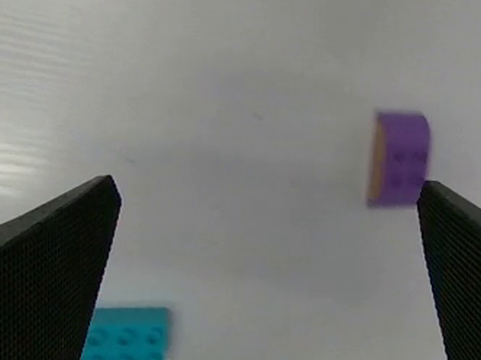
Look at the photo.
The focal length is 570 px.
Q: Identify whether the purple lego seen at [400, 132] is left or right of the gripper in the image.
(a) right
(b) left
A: (a)
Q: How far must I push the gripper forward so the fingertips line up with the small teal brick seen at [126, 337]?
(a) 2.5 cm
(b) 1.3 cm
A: (a)
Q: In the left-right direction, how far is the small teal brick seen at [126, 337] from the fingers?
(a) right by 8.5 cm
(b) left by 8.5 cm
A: (b)
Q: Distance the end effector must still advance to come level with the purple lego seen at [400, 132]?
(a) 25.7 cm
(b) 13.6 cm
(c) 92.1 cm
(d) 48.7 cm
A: (b)
